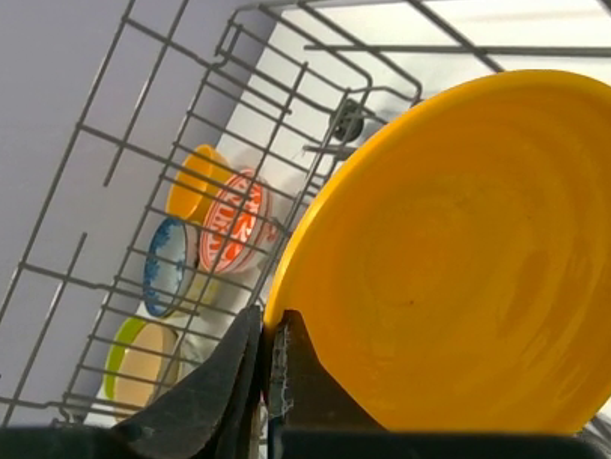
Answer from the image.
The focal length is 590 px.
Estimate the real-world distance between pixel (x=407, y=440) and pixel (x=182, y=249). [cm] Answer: 71.7 cm
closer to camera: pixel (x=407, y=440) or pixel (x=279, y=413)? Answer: pixel (x=407, y=440)
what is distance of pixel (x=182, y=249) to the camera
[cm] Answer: 73.2 cm
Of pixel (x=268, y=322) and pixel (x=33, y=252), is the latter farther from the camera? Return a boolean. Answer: true
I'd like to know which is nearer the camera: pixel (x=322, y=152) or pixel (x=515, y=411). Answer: pixel (x=515, y=411)
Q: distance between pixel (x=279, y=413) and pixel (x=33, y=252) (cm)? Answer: 86.1 cm
